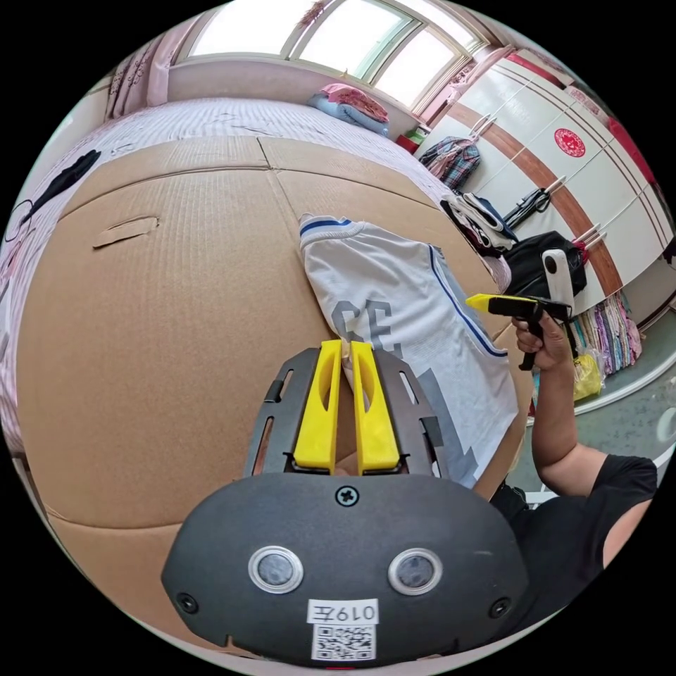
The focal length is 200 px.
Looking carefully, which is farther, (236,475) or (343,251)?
(343,251)

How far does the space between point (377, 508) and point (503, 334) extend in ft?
2.381

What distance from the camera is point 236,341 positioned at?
0.202 meters

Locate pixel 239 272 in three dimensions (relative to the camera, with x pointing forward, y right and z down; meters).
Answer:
(0.231, -0.133, -0.093)

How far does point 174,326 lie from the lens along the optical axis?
17.5 centimetres

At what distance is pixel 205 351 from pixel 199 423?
2.97 inches

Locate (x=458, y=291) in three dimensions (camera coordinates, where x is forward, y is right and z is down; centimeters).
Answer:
(44.6, 30.3, -13.3)

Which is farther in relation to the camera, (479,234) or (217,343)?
(479,234)

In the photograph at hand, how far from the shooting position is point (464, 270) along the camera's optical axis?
1.801ft

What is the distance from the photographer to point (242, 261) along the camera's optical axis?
9.38 inches

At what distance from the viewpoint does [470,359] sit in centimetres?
35.2

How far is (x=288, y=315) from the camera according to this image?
0.240 meters

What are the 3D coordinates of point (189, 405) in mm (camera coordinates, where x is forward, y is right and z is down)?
(159, -151, 62)

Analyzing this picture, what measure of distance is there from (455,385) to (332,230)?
32.7 cm

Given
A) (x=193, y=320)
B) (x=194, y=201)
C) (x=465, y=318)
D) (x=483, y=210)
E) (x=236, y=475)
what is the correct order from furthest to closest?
(x=483, y=210), (x=465, y=318), (x=194, y=201), (x=193, y=320), (x=236, y=475)

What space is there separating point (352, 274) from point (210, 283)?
195 millimetres

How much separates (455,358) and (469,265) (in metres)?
0.473

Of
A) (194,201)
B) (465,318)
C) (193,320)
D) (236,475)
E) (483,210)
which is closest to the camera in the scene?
(236,475)

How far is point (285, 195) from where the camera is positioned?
1.084ft

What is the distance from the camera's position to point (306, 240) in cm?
24.8

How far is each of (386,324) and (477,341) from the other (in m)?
0.243

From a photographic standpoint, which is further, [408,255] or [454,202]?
[454,202]

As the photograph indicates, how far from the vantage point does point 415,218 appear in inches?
21.64
